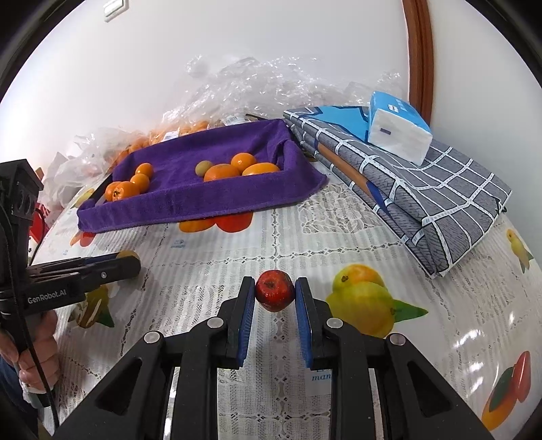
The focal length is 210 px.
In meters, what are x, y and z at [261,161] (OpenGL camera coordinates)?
(-0.018, 0.095, -0.273)

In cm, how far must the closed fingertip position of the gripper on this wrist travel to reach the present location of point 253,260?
4.4

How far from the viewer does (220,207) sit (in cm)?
20.5

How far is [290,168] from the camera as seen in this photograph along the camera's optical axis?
7.72 inches

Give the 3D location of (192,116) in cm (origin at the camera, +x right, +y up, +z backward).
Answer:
(-19.5, 27.1, -41.3)

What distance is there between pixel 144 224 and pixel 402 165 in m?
0.326

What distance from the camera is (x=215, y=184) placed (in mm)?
193

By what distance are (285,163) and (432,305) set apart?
0.195m

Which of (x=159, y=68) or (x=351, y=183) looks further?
(x=159, y=68)

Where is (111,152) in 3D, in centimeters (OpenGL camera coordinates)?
(-38.7, 18.5, -35.4)

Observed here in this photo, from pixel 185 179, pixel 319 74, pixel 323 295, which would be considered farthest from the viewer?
pixel 319 74

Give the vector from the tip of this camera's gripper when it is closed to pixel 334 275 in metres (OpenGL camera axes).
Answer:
(0.043, 0.003, -0.019)

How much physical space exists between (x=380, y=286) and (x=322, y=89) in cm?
44.6

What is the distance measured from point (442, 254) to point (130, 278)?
0.881 ft

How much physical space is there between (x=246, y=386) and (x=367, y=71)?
24.86 inches

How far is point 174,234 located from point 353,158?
201mm

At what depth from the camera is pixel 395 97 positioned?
26.9 cm

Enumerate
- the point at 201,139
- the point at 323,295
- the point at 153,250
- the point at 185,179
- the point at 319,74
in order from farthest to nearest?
the point at 319,74, the point at 201,139, the point at 185,179, the point at 153,250, the point at 323,295

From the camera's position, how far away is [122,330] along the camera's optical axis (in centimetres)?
12.3

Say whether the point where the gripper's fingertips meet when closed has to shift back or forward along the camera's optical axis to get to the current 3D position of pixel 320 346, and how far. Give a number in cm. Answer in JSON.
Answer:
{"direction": "back", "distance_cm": 6.1}

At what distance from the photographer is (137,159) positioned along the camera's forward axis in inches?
13.69

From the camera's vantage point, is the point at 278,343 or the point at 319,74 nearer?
the point at 278,343

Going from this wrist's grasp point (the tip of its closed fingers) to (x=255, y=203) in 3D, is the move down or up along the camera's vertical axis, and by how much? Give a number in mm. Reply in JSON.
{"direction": "up", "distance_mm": 63}

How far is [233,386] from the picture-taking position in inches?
3.82

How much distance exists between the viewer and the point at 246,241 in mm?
184

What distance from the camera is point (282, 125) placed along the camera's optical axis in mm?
302

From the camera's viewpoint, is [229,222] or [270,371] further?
[229,222]
